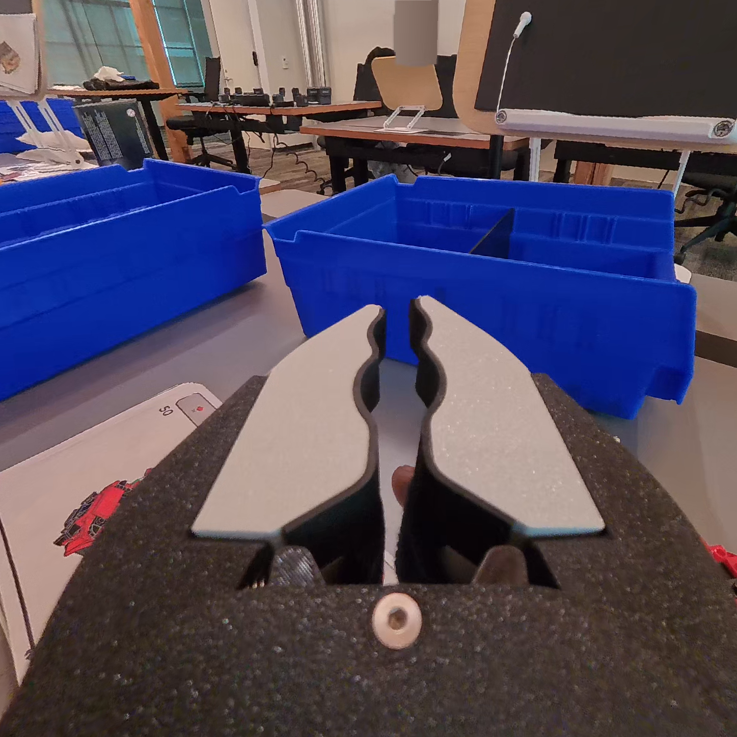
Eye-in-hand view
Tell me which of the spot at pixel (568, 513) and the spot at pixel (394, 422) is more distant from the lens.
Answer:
spot at pixel (394, 422)
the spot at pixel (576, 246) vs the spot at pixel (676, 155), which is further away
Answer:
spot at pixel (676, 155)
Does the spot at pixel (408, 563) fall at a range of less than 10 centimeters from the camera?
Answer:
no
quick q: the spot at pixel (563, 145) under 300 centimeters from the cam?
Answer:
yes
